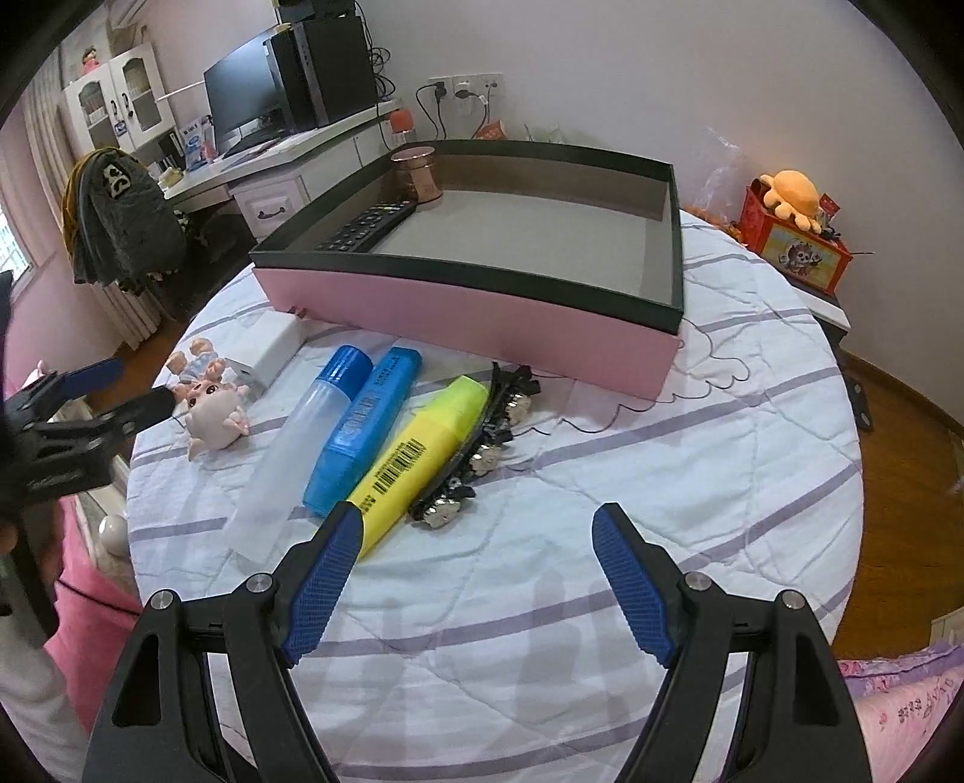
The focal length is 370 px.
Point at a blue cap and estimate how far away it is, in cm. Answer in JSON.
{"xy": [349, 368], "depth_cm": 19.1}
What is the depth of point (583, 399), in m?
0.184
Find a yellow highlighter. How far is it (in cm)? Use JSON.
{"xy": [440, 427], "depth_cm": 16.9}
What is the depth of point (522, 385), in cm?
18.2
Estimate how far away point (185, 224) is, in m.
0.875
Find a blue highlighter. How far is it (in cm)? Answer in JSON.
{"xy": [356, 441], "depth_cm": 17.0}
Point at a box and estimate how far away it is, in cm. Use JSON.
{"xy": [768, 243], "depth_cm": 67.7}
